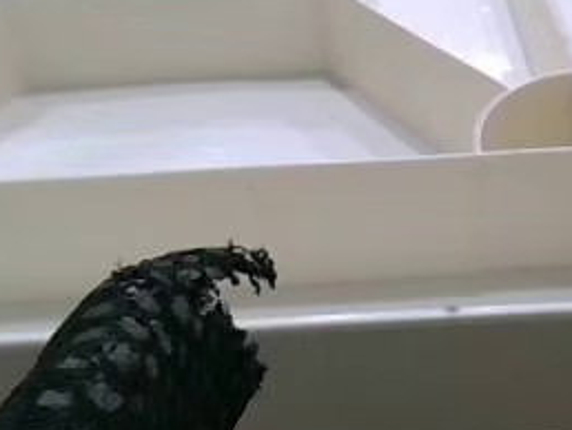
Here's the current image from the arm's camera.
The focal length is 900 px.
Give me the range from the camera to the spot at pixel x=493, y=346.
Roughly 13 cm.

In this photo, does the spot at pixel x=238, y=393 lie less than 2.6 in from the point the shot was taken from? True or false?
False.

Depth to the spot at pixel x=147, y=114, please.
The depth is 26 cm.

